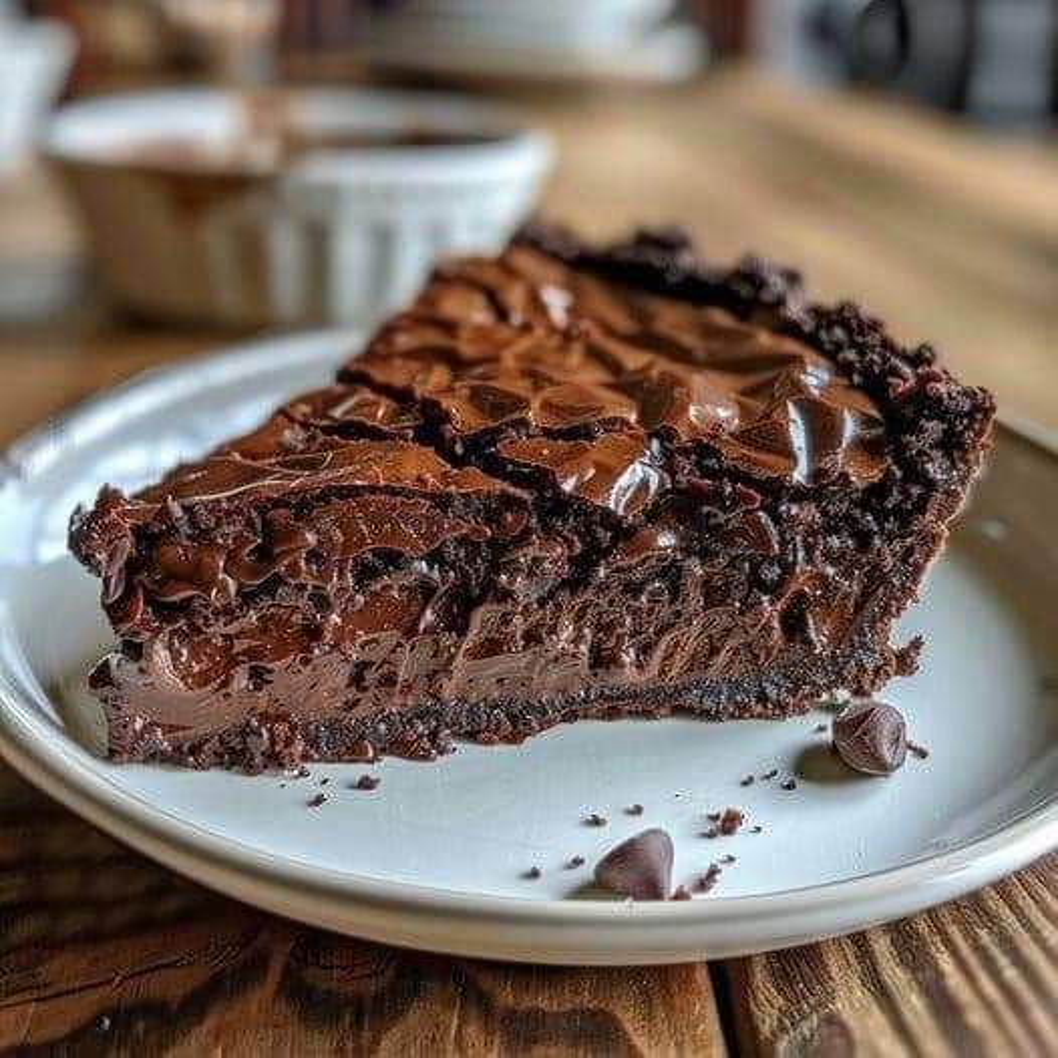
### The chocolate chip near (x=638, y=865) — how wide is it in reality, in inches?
Probably around 0.4 inches.

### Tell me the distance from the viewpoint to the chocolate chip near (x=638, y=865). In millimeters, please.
Somewhere near 308 millimeters.

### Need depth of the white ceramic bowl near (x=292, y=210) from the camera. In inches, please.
I'd say 19.5 inches.

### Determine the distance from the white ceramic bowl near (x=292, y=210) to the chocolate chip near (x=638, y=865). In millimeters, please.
I'd say 233 millimeters.

